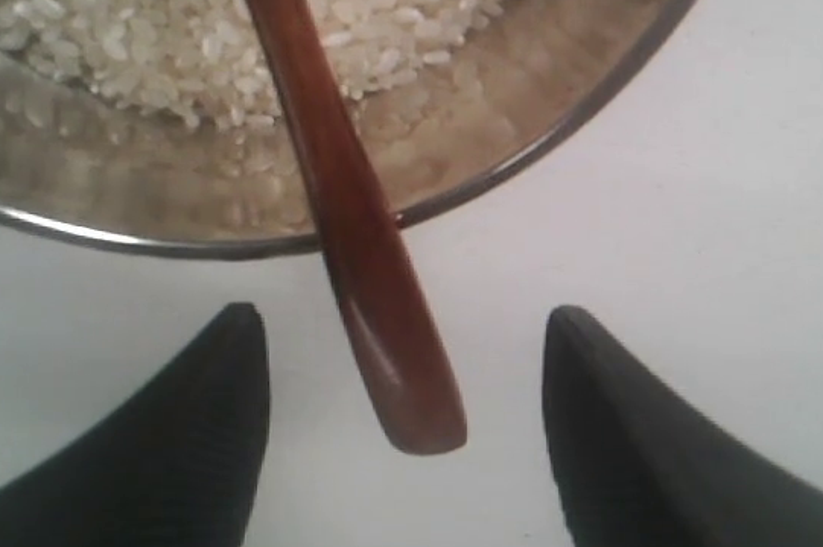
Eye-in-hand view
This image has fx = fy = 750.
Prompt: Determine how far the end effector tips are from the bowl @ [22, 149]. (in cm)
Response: 7.0

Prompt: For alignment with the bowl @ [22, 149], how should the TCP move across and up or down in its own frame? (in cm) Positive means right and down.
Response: (-5.8, -3.8)

